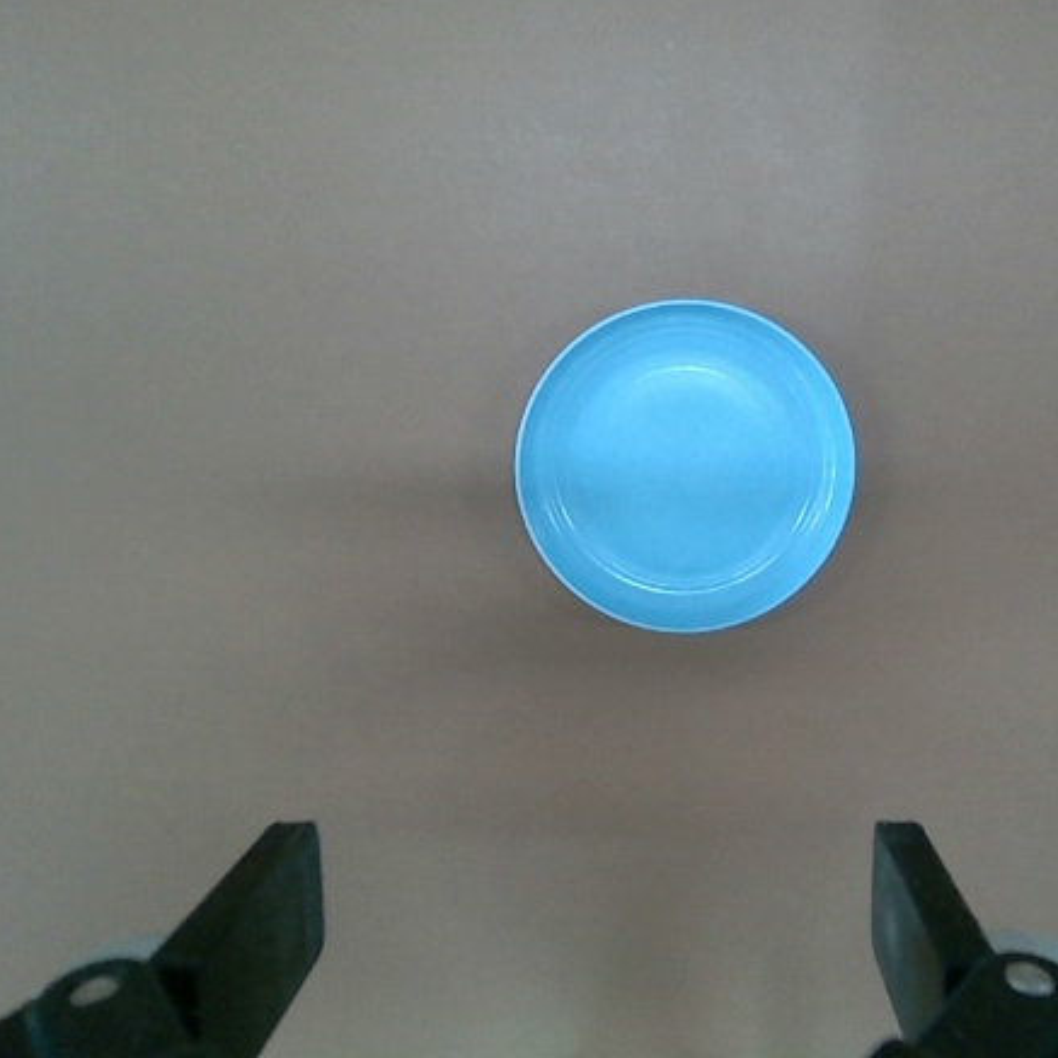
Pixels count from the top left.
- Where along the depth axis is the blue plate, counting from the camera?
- The depth is 56.1 centimeters.
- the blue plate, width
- About 19.7 centimeters, judging by the image.
